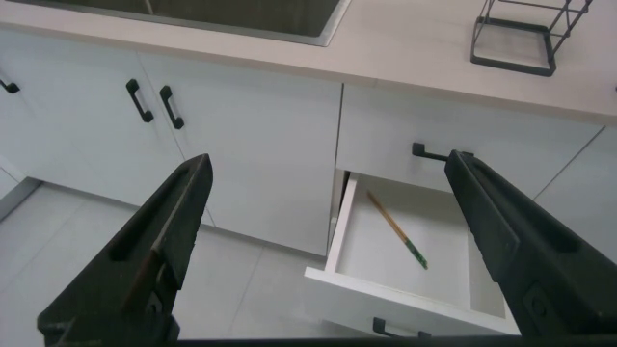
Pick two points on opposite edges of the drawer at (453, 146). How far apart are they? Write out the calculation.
Physical span ~ 37.5 cm
Edge pixels: (341, 128), (565, 165)
Span in pixels = sqrt((565 - 341)**2 + (165 - 128)**2) = 227 px
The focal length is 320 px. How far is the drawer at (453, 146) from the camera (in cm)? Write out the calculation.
Distance from the camera = focal length * physical span / span in pixels = 320 * 37.5 / 227 = 52.9 cm
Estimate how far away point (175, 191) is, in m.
0.10
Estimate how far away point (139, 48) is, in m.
0.55
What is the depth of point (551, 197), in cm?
56.7
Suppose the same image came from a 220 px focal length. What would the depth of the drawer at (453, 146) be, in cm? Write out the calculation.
Distance from the camera = focal length * physical span / span in pixels = 220 * 37.5 / 227 = 36.3 cm
